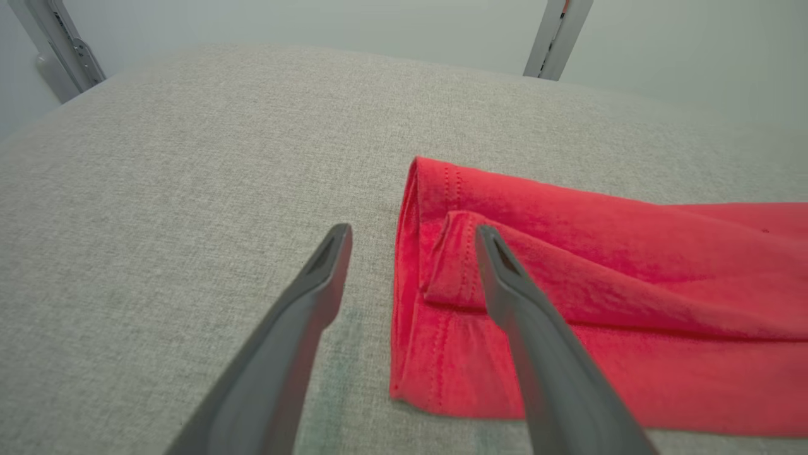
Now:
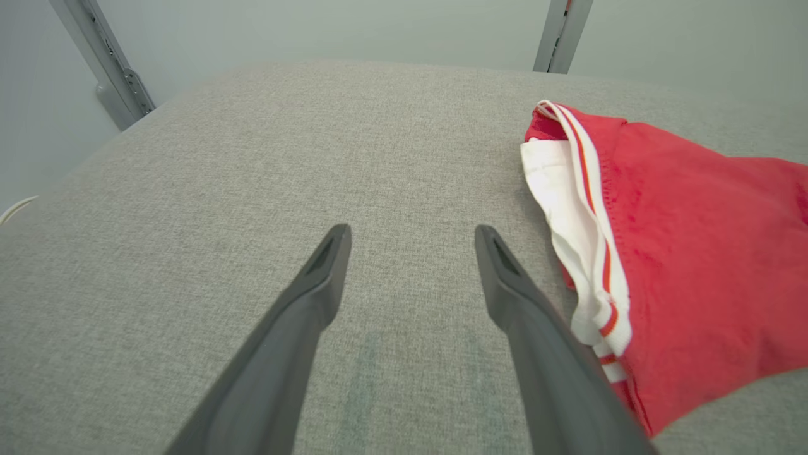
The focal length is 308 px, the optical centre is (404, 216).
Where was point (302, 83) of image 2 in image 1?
[261, 71]
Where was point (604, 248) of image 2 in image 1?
moved
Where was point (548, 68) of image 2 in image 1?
[539, 73]
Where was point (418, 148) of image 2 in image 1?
[392, 168]
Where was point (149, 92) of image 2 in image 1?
[102, 66]
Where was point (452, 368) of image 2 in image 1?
out of view
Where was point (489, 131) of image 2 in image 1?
[479, 150]
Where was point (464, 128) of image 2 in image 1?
[450, 144]
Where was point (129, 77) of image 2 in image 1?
[78, 48]
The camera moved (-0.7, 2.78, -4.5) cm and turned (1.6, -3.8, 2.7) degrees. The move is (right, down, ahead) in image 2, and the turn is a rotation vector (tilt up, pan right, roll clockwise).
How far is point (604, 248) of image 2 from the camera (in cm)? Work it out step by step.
Same point in image 1: it moved, so can't triangulate
Depth ≈ 14.3 cm
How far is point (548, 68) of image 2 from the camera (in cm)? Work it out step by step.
Same point in image 1: (539, 73)
Lens distortion: small
With the camera's turn undone = (539, 73) rotated by (-1.6, 3.8, -2.7) degrees = (555, 72)
Shift in x = 555 - 548 = 7 px, too small to triangulate
Depth ≈ 63.9 cm
